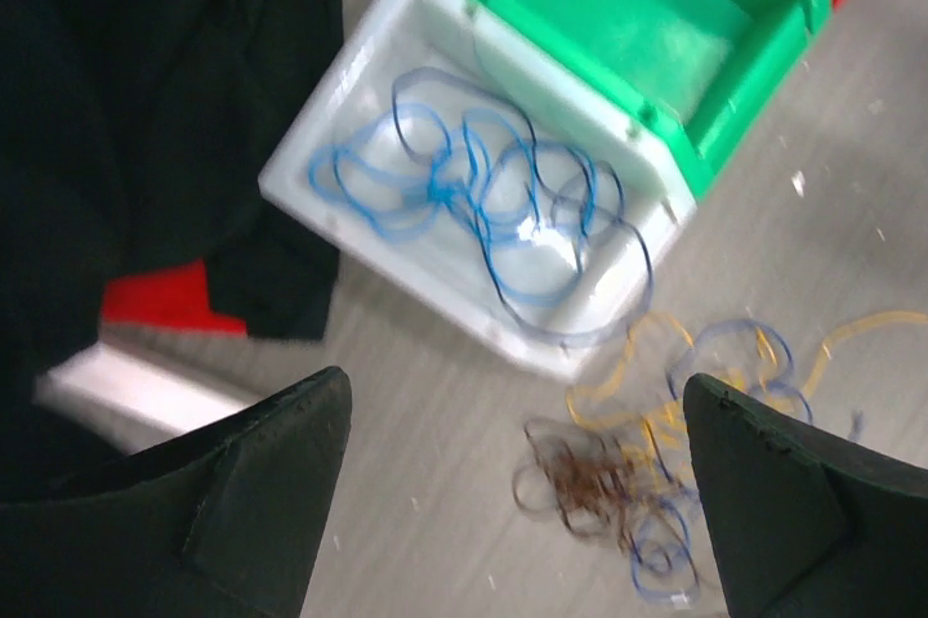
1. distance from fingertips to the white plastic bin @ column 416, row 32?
Straight-line range from the fingertips to the white plastic bin: 19.5 cm.
